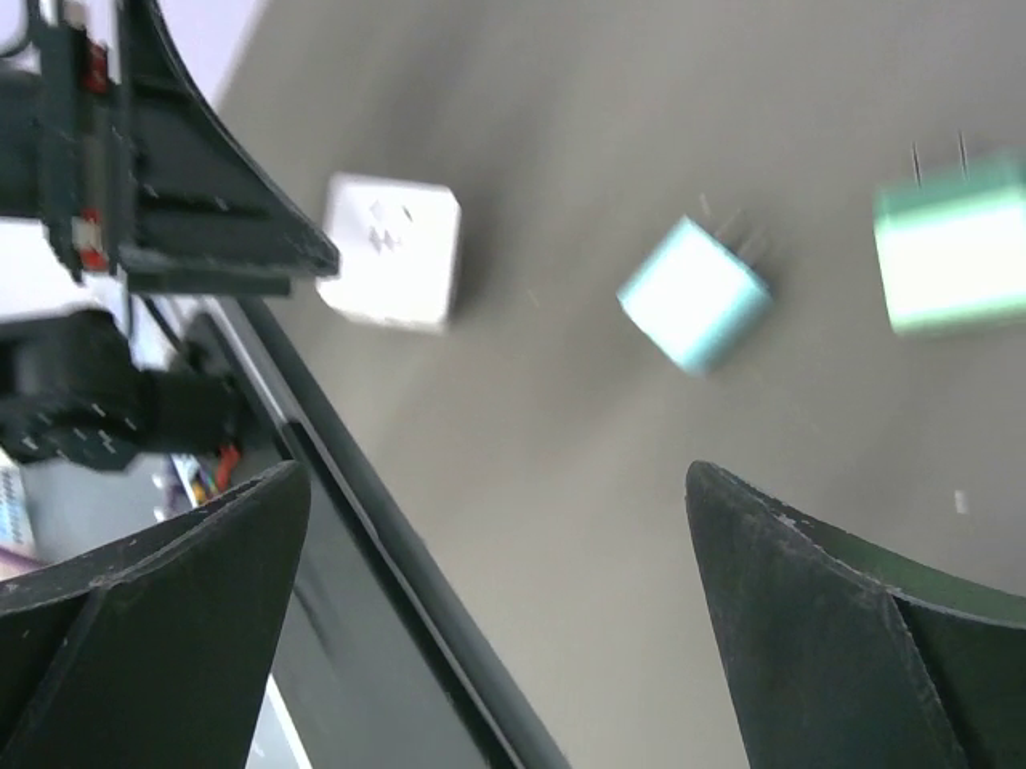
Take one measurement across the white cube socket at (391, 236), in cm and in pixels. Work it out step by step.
True span ~ 6.9 cm
Endpoints: (382, 324), (398, 180)
Span in the image = sqrt((398 - 382)**2 + (324 - 180)**2) = 145 px
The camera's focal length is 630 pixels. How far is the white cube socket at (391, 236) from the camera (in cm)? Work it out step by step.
Depth = focal length * true span / span in the image = 630 * 6.9 / 145 = 30.0 cm
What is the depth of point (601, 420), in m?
0.289
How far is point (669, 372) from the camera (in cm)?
27.1
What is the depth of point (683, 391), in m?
0.267
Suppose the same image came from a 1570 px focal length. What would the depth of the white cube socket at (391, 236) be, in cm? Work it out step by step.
Depth = focal length * true span / span in the image = 1570 * 6.9 / 145 = 74.7 cm
